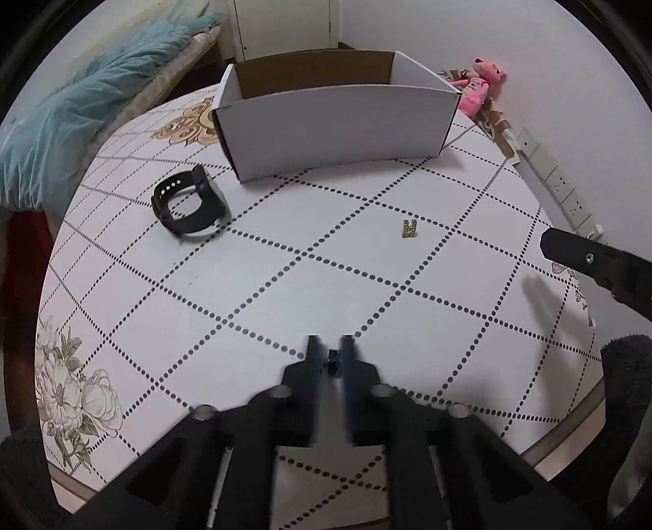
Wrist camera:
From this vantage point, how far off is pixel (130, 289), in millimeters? The z-distance from the camera to pixel (130, 289) is 145 millimeters.
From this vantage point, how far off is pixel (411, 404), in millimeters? The z-distance from the camera to pixel (411, 404) is 72 millimeters.
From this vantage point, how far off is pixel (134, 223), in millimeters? The z-distance from the camera to pixel (134, 223) is 172 millimeters.
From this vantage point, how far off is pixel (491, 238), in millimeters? The z-distance from the camera to pixel (491, 238) is 160 millimeters.
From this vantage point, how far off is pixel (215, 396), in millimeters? The z-distance from the camera to pixel (215, 396) is 118 millimeters.
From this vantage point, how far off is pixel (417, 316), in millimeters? The z-distance from the camera to pixel (417, 316) is 137 millimeters.
